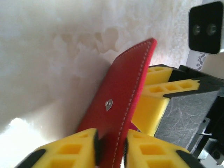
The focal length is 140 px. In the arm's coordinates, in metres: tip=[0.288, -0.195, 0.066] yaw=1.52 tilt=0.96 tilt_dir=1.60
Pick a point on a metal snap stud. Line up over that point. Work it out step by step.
Metal snap stud: at (109, 103)
Spot straight below the gripper: (104, 132)
Offset right in the image ≈ 0.016 m
Offset up in the image ≈ 0.013 m
Image right, in the arm's axes = (cos(yaw), sin(yaw)) = (cos(1.52), sin(1.52)) = (0.051, 0.999)
Image up, in the arm's axes = (-sin(yaw), cos(yaw)) = (-0.999, 0.051)
Move = offset right · image right + offset up · image up = 0.016 · (0.051, 0.999) + 0.013 · (-0.999, 0.051) = (-0.012, 0.017) m
Target = tip + move = (0.288, -0.195) + (-0.012, 0.017) = (0.276, -0.178) m
Length of the move = √((-0.012)² + 0.017²) = 0.021 m
Lined up before the move (within 0.02 m)? 0.021 ≥ 0.02, so no
